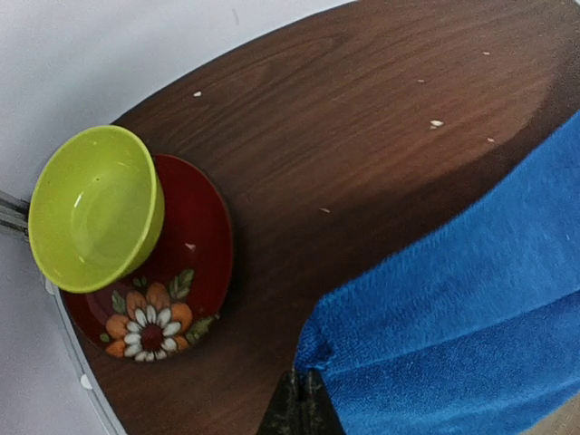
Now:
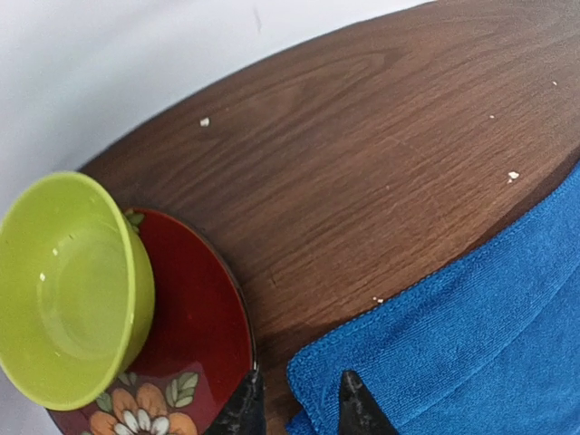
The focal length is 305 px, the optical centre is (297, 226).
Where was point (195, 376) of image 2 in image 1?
[192, 271]
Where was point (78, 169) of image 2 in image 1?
hidden
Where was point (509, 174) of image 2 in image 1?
[432, 122]
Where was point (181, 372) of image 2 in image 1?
[181, 270]
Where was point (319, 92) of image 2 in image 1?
[283, 69]
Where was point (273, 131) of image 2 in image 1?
[248, 98]
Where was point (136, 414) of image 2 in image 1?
[145, 310]
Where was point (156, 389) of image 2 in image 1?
[161, 285]
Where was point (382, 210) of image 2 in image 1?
[328, 148]
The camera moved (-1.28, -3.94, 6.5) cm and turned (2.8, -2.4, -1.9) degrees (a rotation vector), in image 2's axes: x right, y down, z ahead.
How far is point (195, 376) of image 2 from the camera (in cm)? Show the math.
Match in image 1: (192, 271)
Lens distortion: too large to triangulate
Depth by eye ≈ 14.0 cm
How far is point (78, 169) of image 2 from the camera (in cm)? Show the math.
Match in image 1: hidden, so can't triangulate
Depth by eye ≈ 19.5 cm
